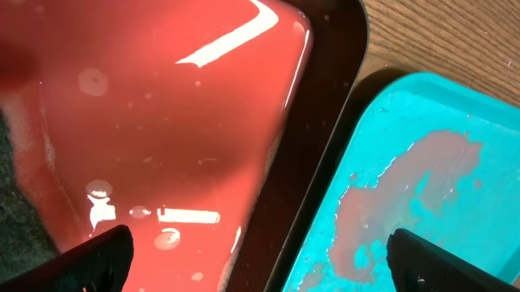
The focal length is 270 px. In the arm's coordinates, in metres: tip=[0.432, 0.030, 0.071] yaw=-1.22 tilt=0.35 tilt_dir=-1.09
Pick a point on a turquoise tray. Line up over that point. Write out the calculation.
Turquoise tray: at (422, 186)
Spot straight below the gripper: (217, 156)
Offset right in the picture ≈ 0.189 m
Offset up in the picture ≈ -0.062 m
Picture right, in the arm's axes = (cos(yaw), sin(yaw)) = (cos(-1.22), sin(-1.22)) = (0.344, -0.939)
Picture up, in the arm's axes = (-sin(yaw), cos(yaw)) = (0.939, 0.344)
Move = offset right × picture right + offset up × picture up = 0.189 × (0.344, -0.939) + (-0.062) × (0.939, 0.344) = (0.007, -0.199) m
Goal = tip + move = (0.432, 0.030) + (0.007, -0.199) = (0.439, -0.169) m
Distance to move = √(0.007² + (-0.199)²) = 0.199 m
Lined up already (within 0.02 m)? 0.199 ≥ 0.02, so no
